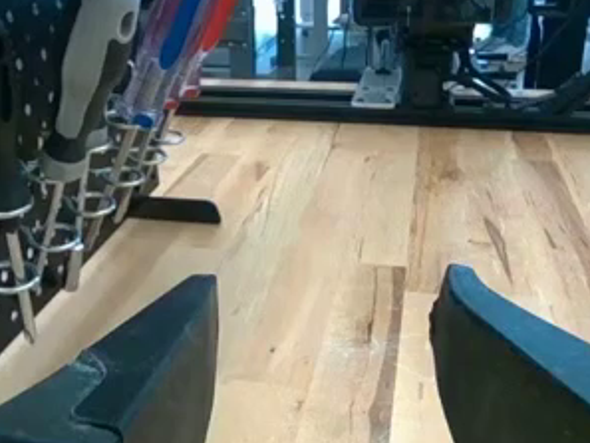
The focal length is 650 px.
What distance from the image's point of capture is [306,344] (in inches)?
14.98

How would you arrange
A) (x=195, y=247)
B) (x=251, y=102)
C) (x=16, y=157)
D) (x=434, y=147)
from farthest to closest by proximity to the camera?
(x=251, y=102), (x=434, y=147), (x=195, y=247), (x=16, y=157)

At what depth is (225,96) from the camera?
2.695ft

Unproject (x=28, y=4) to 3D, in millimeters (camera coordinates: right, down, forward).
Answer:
(-135, -110, 315)

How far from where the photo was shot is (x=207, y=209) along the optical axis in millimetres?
531

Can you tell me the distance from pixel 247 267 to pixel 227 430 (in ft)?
0.521

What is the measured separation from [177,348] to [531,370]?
0.135 ft

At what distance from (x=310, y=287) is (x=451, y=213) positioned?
165 mm

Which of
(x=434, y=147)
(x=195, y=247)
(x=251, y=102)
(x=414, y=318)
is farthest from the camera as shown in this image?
(x=251, y=102)

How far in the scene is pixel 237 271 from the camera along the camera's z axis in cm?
45.6

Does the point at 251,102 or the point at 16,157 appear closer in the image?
the point at 16,157

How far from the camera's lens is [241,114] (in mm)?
789

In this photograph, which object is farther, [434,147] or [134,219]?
[434,147]

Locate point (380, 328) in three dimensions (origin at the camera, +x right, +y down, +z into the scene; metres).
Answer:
(0.051, 0.064, 0.395)

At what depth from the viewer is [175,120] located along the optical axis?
782 mm

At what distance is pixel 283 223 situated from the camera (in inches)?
20.67

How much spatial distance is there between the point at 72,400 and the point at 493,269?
0.426 m

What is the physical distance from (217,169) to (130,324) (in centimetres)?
55.6

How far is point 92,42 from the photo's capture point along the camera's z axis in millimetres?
251

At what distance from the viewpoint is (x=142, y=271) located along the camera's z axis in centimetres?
45.7

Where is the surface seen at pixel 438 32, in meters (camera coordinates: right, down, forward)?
(0.157, -0.209, 0.707)

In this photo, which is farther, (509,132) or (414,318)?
(509,132)

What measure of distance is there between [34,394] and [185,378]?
0.79 inches
